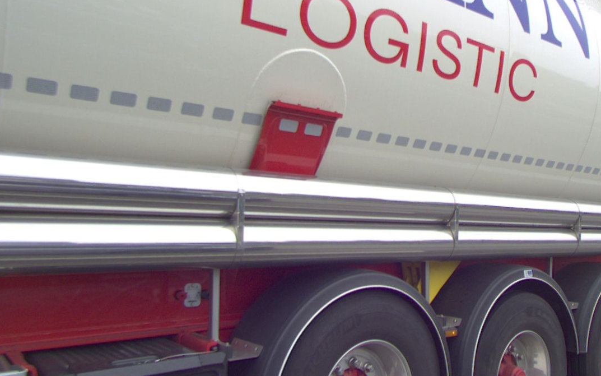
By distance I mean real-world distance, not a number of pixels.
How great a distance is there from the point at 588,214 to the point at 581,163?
1.24ft

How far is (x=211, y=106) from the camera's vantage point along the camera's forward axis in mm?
2455

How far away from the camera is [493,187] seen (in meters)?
3.58

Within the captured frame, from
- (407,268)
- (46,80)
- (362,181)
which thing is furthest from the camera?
(407,268)

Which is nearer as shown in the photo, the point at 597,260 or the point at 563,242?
the point at 563,242

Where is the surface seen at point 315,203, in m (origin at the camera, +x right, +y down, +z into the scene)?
(0.07, 0.07, 2.48)

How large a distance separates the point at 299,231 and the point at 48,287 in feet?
3.32

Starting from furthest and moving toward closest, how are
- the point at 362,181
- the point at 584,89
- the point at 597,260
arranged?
1. the point at 597,260
2. the point at 584,89
3. the point at 362,181

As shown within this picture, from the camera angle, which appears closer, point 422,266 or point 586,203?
point 422,266

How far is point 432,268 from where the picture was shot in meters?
3.55

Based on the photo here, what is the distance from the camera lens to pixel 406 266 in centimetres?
333

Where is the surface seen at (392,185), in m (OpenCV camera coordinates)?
(0.51, -0.01, 3.02)

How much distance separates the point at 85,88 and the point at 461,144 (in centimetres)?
199

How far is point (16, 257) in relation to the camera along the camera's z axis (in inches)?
88.3

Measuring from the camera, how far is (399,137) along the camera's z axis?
2782 millimetres

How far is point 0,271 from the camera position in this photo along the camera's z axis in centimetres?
223

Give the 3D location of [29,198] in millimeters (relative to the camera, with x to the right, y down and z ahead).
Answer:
(-1014, 43, 2243)

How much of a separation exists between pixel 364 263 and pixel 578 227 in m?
1.88

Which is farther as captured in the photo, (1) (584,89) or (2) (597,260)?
(2) (597,260)

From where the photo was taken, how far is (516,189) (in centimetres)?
371

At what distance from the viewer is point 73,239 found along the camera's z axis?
92.9 inches

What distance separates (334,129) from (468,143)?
96 centimetres

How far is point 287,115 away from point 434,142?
3.16 ft
